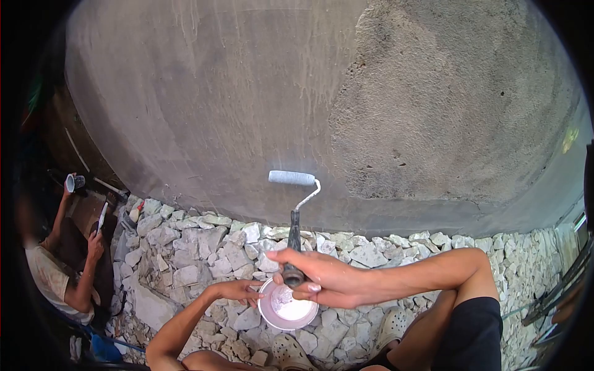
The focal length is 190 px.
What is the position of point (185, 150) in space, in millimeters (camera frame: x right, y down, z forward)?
(-352, -111, 469)

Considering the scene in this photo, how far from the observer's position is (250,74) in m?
0.300

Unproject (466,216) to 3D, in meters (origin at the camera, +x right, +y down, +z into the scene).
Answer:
(0.673, 0.120, 0.593)

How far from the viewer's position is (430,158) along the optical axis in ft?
1.305

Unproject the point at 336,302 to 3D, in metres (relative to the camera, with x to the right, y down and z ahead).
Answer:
(0.038, 0.148, 0.213)

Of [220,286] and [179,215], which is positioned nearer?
[220,286]

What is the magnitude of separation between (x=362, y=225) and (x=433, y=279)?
0.490m

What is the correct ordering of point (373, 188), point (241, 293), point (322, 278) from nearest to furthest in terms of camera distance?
point (322, 278) → point (241, 293) → point (373, 188)

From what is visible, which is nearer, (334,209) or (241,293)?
(241,293)

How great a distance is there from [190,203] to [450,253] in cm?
89.3

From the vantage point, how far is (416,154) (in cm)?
39.9

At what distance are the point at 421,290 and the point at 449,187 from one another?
0.404 metres

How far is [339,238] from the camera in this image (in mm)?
717

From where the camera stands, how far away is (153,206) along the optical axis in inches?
28.99

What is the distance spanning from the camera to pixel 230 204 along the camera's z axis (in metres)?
0.691

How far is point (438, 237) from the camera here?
25.86 inches

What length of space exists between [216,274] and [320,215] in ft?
1.573

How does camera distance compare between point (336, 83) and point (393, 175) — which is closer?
point (336, 83)

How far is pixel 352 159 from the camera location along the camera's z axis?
0.444 metres

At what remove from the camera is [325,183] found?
1.726 ft

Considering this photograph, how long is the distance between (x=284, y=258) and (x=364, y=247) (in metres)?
0.543

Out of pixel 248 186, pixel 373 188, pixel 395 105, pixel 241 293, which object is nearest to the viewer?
pixel 395 105

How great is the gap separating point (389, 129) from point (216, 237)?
72.3cm
